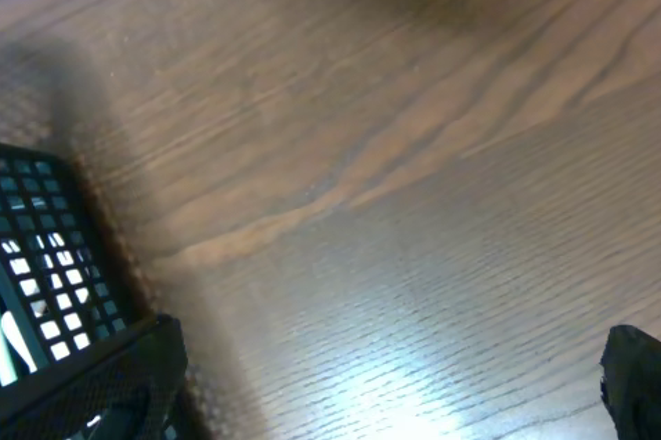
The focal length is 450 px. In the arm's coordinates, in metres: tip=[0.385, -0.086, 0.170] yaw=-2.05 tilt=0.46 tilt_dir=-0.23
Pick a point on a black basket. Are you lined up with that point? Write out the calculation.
Black basket: at (21, 213)
Going straight down, the gripper lands at: (426, 251)
Offset right in the picture ≈ -0.217 m
Offset up in the picture ≈ 0.023 m
Picture right, in the arm's axes = (cos(yaw), sin(yaw)) = (cos(-2.05), sin(-2.05)) = (-0.461, -0.887)
Picture up, in the arm's axes = (-sin(yaw), cos(yaw)) = (0.887, -0.461)
Move = offset right * picture right + offset up * picture up = -0.217 * (-0.461, -0.887) + 0.023 * (0.887, -0.461) = (0.120, 0.182) m
Target = tip + move = (0.385, -0.086) + (0.120, 0.182) = (0.505, 0.096) m
Length of the move = sqrt(0.120^2 + 0.182^2) = 0.218 m
Lined up (within 0.02 m)? 0.218 >= 0.02, so no
